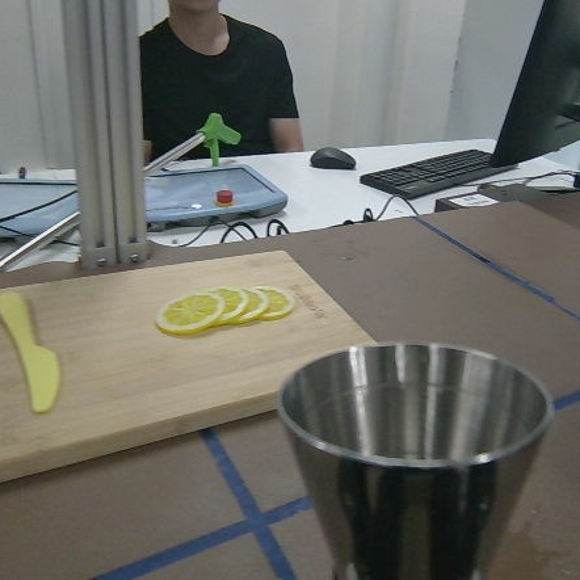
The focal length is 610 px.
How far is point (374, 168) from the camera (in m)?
1.422
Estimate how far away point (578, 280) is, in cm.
71.8
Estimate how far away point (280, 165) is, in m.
1.396
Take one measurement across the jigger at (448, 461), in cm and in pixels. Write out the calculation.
Actual span ≈ 3.8 cm
Edge pixels: (298, 461), (530, 461)
Apparent span = 530 - 298 = 232 px
